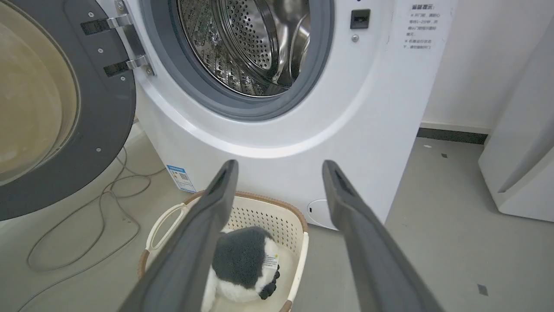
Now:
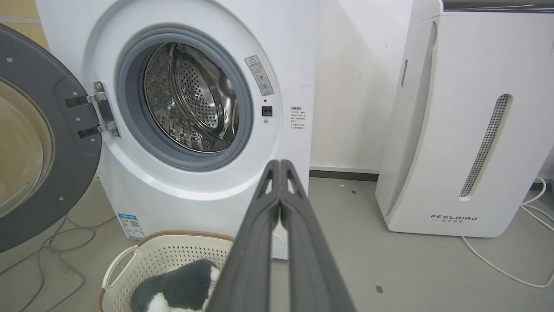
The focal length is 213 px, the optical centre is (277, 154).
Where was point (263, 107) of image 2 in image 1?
[353, 13]
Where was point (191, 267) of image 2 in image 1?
[242, 236]
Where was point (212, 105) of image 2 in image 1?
[264, 39]
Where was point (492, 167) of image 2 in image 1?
out of view
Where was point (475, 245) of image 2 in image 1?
out of view
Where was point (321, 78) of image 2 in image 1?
out of view
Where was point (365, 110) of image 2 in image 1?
[484, 39]
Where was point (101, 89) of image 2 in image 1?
[124, 10]
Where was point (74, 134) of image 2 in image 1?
[99, 71]
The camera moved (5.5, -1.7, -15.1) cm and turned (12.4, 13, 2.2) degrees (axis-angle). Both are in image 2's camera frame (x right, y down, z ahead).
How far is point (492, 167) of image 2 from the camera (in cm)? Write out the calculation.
In image 1: out of view, so can't triangulate
Estimated depth ≈ 56.8 cm
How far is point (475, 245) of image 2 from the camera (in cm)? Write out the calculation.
In image 1: out of view, so can't triangulate
Estimated depth ≈ 69.6 cm
